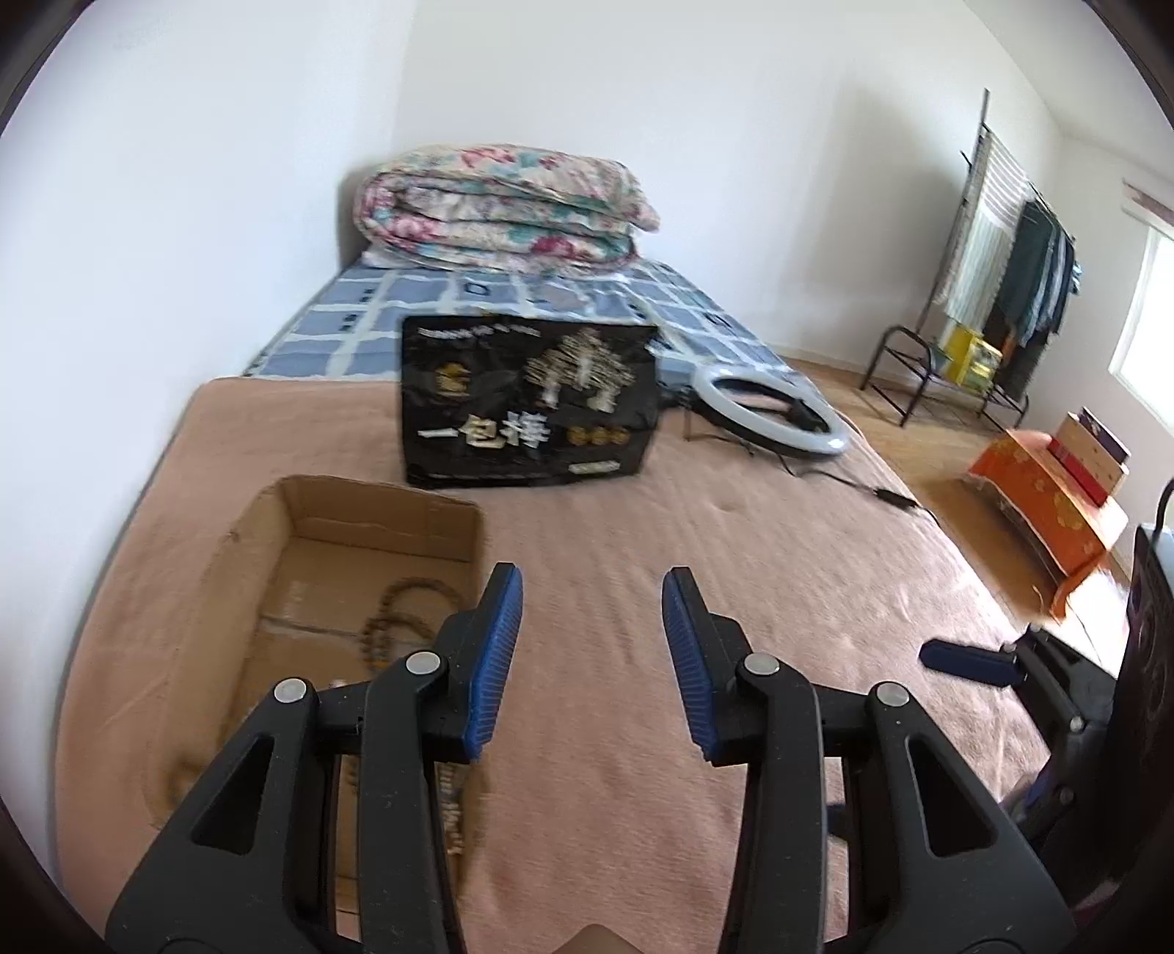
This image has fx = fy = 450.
the black snack bag_width:
149 millimeters
which farther the black snack bag vs the cardboard box @ (291,588):
the black snack bag
